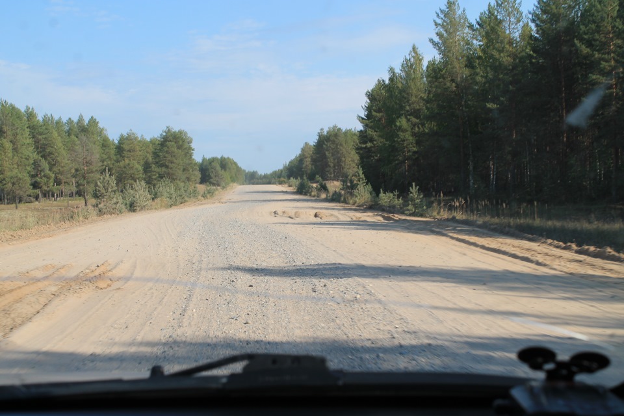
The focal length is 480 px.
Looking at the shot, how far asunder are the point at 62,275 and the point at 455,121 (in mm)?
30234

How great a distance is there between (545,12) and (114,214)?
30225 mm

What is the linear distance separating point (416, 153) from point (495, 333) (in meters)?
37.4

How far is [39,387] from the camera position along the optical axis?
265cm

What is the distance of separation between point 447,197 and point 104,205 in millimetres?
26218

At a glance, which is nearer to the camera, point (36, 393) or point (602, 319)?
point (36, 393)

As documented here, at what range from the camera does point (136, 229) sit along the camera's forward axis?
2112cm

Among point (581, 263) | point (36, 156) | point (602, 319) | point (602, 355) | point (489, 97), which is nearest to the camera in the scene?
point (602, 355)

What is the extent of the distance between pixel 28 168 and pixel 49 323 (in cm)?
6541

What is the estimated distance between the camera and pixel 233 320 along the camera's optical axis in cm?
684

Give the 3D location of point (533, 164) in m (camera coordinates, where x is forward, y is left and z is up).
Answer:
(31.39, -14.53, 2.84)

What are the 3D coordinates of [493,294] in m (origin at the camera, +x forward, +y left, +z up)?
(8.16, -3.10, -1.48)

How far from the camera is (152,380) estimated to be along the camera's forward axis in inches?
107

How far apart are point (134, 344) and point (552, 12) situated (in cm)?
2868

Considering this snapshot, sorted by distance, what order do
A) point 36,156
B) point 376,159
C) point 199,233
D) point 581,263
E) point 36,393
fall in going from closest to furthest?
1. point 36,393
2. point 581,263
3. point 199,233
4. point 376,159
5. point 36,156

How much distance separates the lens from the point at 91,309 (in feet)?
25.5

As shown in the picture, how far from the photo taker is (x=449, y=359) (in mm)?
4969

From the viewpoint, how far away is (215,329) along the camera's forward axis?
6379 millimetres

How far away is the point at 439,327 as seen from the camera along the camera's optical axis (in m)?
6.27

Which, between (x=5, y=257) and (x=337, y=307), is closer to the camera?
(x=337, y=307)

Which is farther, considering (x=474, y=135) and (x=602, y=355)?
(x=474, y=135)

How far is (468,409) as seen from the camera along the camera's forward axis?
8.11ft

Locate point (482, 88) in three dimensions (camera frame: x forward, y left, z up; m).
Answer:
(33.12, -11.82, 8.26)
